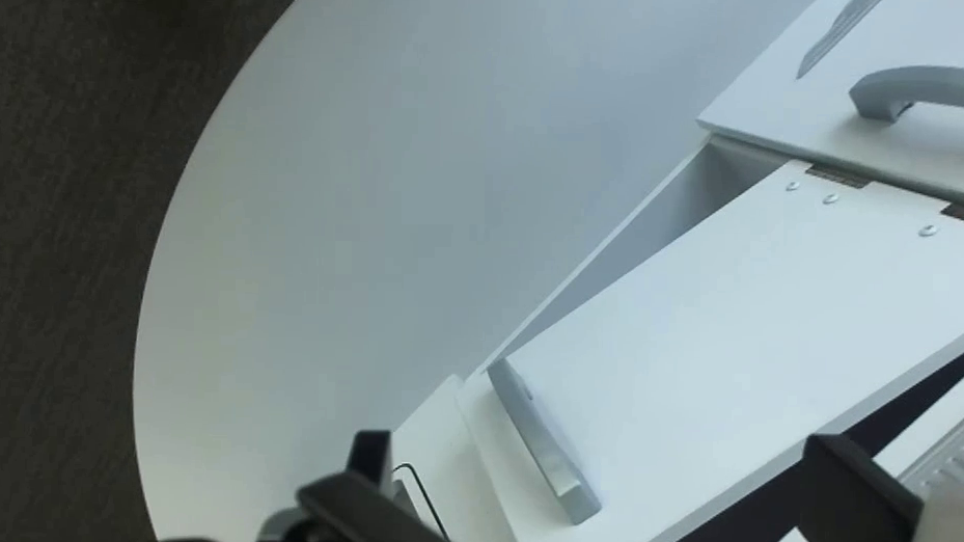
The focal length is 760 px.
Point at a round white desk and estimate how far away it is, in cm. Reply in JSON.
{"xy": [286, 288], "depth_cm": 55.9}
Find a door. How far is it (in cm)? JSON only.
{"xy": [720, 360], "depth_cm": 34.0}
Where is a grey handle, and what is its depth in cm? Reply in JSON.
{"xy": [550, 446], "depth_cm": 32.2}
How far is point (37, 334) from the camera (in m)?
1.27
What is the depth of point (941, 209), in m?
0.33
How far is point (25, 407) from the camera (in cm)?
131.7
